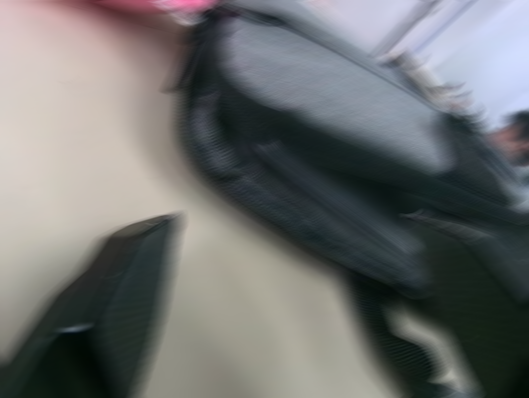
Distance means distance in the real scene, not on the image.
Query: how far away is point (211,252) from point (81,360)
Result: 6.1 cm
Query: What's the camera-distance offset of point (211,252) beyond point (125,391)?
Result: 5.0 cm
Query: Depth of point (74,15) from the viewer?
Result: 14.8 cm
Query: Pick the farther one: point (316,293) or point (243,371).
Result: point (316,293)
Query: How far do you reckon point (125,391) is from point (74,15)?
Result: 15.4 cm
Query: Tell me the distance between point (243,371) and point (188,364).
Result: 1.7 cm
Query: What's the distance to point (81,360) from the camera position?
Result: 5.6 cm
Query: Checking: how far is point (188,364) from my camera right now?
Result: 8.8 cm
